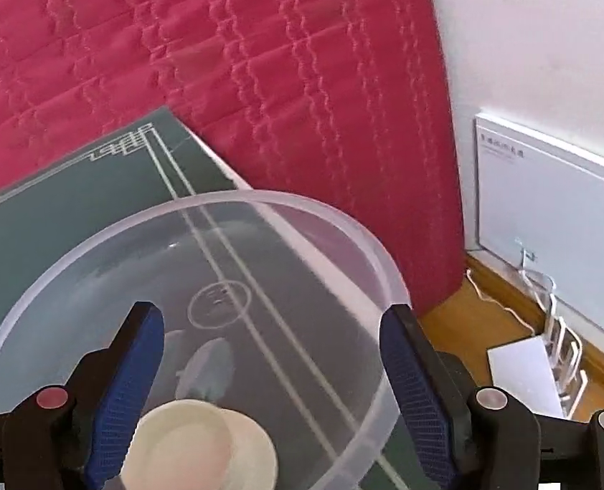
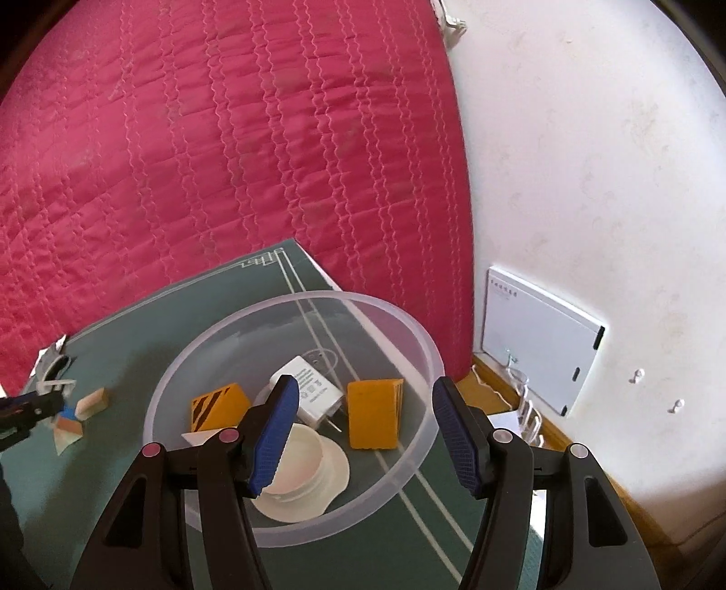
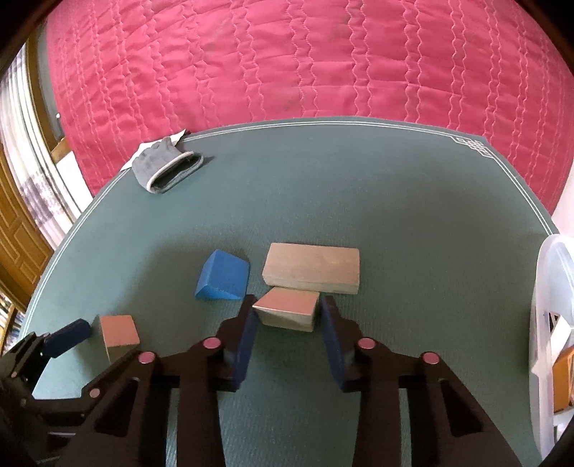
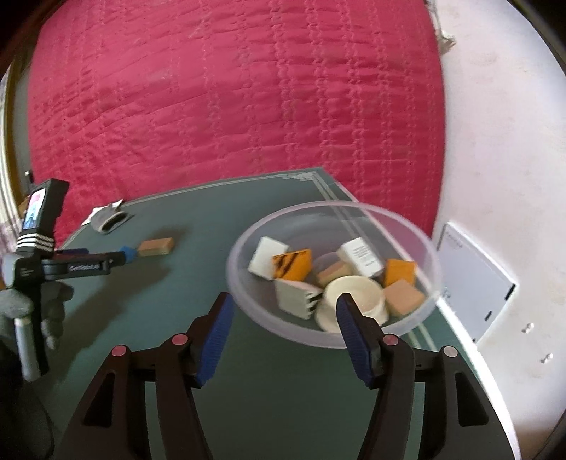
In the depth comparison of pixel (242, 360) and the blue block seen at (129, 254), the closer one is pixel (242, 360).
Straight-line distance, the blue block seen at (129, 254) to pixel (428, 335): 0.418 meters.
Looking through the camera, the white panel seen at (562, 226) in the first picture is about 0.702 meters away.
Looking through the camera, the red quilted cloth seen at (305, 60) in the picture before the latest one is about 0.290 meters away.
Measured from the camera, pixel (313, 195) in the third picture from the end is 0.556 meters away.
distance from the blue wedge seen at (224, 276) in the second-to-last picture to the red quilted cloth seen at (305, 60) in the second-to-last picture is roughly 0.381 meters
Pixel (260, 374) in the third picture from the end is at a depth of 0.233 meters.
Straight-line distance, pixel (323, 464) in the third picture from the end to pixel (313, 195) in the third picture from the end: 0.541 meters.
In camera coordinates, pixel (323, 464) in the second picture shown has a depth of 0.129 meters.
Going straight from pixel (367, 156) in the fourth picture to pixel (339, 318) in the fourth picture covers 0.621 meters.
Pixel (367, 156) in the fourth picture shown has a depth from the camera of 0.600 meters.
